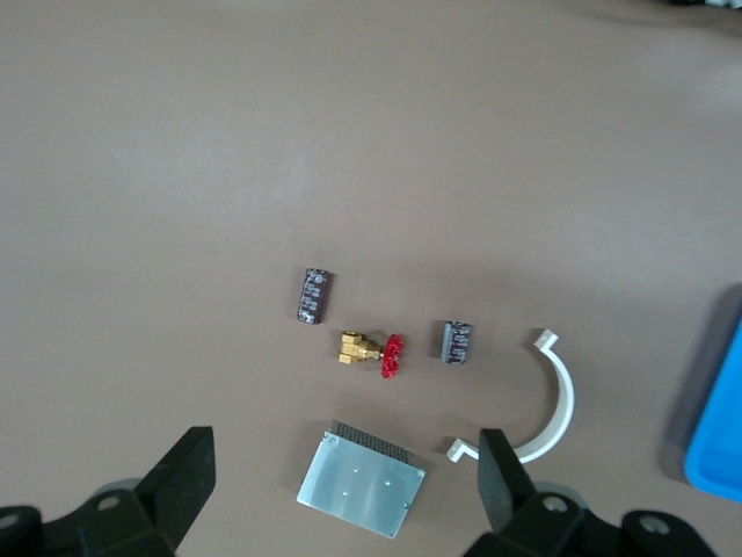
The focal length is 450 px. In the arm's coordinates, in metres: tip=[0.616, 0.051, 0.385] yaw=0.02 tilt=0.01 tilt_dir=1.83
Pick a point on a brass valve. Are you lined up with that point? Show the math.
Brass valve: pixel (356, 348)
Going straight down, the gripper lands at: (367, 308)
Gap right in the image ~ -0.013 m
Gap up in the image ~ -0.044 m
Image right, in the arm's axes = (cos(yaw), sin(yaw)) = (cos(0.02), sin(0.02)) = (1.000, 0.020)
Image up, in the arm's axes = (-sin(yaw), cos(yaw)) = (-0.020, 1.000)
Move = gap right * image right + gap up * image up = -0.013 * (1.000, 0.020) + (-0.044) * (-0.020, 1.000) = (-0.012, -0.044) m
Goal = tip + move = (0.616, 0.051) + (-0.012, -0.044) = (0.604, 0.007) m
Length of the move = sqrt((-0.012)**2 + (-0.044)**2) = 0.046 m
Lined up (within 0.02 m)? 0.046 >= 0.02, so no
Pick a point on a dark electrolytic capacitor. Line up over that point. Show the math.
Dark electrolytic capacitor: pixel (457, 331)
Going straight down, the gripper lands at: (367, 308)
Gap right in the image ~ 0.105 m
Gap up in the image ~ -0.024 m
Image right, in the arm's axes = (cos(yaw), sin(yaw)) = (cos(0.02), sin(0.02)) = (1.000, 0.020)
Image up, in the arm's axes = (-sin(yaw), cos(yaw)) = (-0.020, 1.000)
Move = gap right * image right + gap up * image up = 0.105 * (1.000, 0.020) + (-0.024) * (-0.020, 1.000) = (0.105, -0.022) m
Goal = tip + move = (0.616, 0.051) + (0.105, -0.022) = (0.721, 0.029) m
Length of the move = sqrt(0.105**2 + (-0.022)**2) = 0.107 m
Already lined up (within 0.02 m)? 0.107 >= 0.02, so no
